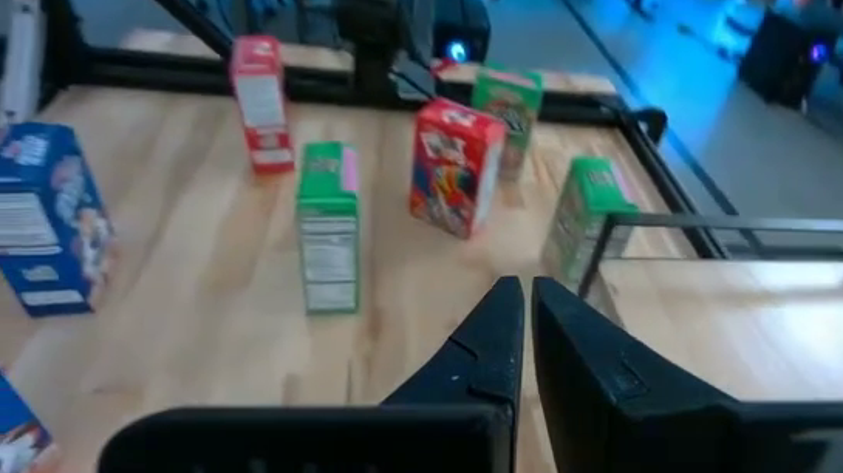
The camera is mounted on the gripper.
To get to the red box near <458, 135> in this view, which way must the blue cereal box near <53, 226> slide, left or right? right
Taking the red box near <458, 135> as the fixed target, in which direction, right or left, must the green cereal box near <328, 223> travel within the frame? right
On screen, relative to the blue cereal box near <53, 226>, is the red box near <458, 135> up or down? up
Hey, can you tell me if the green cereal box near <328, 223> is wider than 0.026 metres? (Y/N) Y
